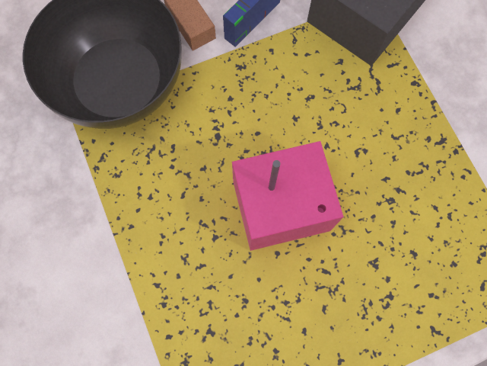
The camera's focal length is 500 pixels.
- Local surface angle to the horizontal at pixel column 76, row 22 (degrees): 59
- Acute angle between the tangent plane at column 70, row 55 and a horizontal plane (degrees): 45
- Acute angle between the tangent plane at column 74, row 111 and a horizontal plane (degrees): 51
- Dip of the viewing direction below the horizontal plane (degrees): 74
